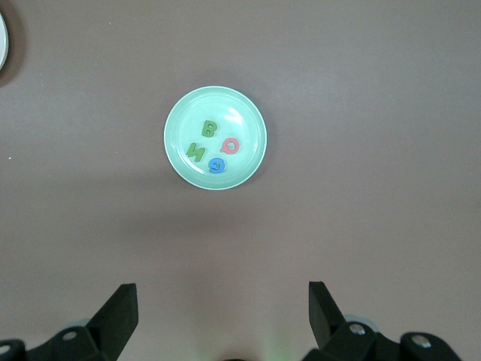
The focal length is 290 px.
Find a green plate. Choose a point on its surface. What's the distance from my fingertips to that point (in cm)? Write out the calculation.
Where the fingertips would meet: at (223, 287), depth ~ 16.4 cm
Green plate: at (214, 131), depth ~ 57.8 cm
Forward = object depth - fingertip depth = 57.8 - 16.4 = 41.4 cm
Right of the fingertips ~ -4.4 cm
Down from the fingertips ~ -15.8 cm
Total distance = sqrt(forward**2 + right**2 + down**2) = sqrt(41.4**2 + (-4.4)**2 + (-15.8)**2) = 44.5 cm
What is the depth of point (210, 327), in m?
0.662
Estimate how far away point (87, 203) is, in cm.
61.7
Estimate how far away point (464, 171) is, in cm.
57.8
